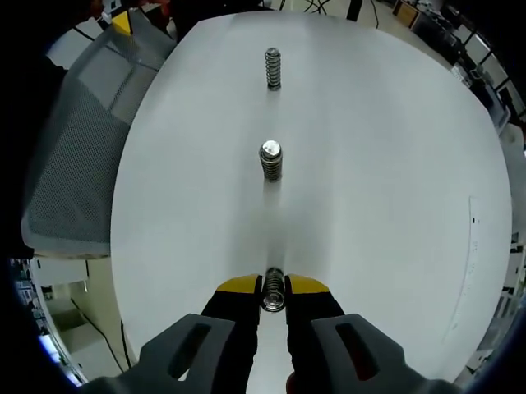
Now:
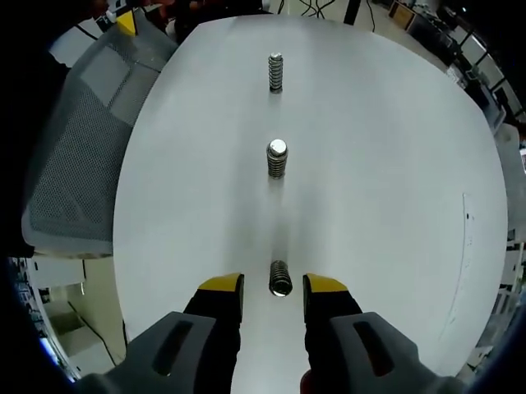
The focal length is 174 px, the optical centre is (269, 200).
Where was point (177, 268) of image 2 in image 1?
[174, 270]
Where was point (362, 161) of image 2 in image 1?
[363, 161]
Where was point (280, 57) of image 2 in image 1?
[277, 53]
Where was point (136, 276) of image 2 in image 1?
[133, 277]
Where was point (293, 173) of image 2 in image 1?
[291, 174]
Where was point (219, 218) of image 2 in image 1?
[214, 221]
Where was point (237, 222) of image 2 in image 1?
[233, 224]
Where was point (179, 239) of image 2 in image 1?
[175, 241]
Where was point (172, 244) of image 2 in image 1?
[168, 246]
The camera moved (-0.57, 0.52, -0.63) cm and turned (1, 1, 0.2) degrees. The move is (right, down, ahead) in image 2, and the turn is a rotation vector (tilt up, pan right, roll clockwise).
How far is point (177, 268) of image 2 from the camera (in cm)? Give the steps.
Match in image 1: (174, 270)
Lens distortion: too large to triangulate
Depth: about 16.0 cm
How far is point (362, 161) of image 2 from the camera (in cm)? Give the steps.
Match in image 1: (363, 161)
Lens distortion: too large to triangulate
Depth: about 17.4 cm
